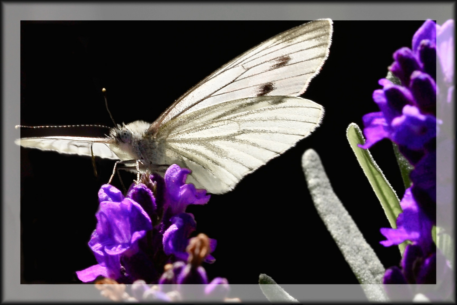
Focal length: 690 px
Q: Between the lavender flower @ (417, 148) and the green leaf @ (344, 229), which is nearer the lens?
A: The lavender flower
Q: Estimate the extra distance from the camera to the point at (149, 135) compared with the point at (105, 207). (Unit: mm) Roughly is fine.
A: 26 mm
Q: Is the point at (106, 209) farther from the camera than the point at (128, 146), or is it the other way around?
A: The point at (128, 146)
Q: Let me check the distance from the lavender flower @ (417, 148) to the green leaf @ (344, 229). (Unit: mm) Roughly is fine.
A: 26 mm
